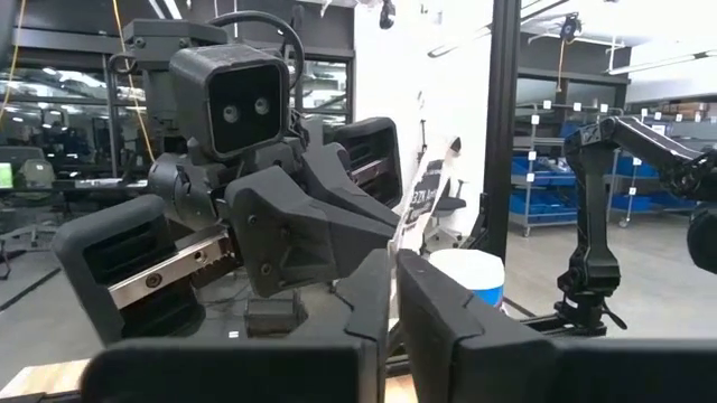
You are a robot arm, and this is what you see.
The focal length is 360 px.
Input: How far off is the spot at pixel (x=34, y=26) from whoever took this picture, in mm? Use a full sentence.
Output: In this image, the depth of the spot at pixel (x=34, y=26) is roughly 3781 mm.
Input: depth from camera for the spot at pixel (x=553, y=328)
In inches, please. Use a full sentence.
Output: In camera coordinates, the spot at pixel (x=553, y=328) has a depth of 28.1 in.
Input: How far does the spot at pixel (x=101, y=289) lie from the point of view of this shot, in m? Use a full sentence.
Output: From the viewpoint of this photo, the spot at pixel (x=101, y=289) is 0.136 m away.
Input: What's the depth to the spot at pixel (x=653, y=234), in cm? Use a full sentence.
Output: The distance from the camera to the spot at pixel (x=653, y=234) is 477.0 cm.
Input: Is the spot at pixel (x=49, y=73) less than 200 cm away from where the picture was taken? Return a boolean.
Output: false
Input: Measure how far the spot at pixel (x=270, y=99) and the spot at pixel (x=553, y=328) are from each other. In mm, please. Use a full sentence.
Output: The vector from the spot at pixel (x=270, y=99) to the spot at pixel (x=553, y=328) has a length of 742 mm.
